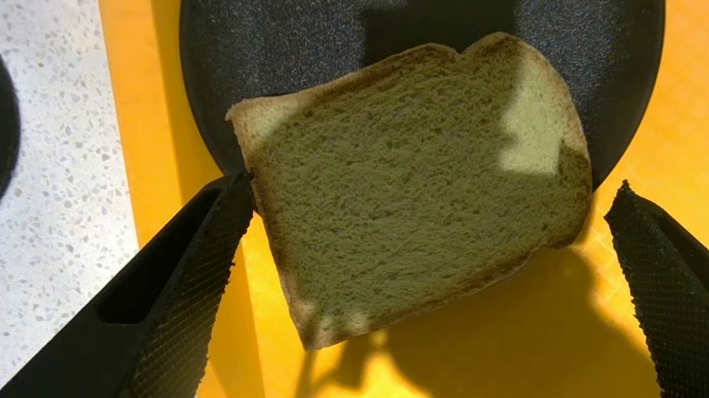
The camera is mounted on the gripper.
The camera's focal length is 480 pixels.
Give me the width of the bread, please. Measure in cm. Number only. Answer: 13.4
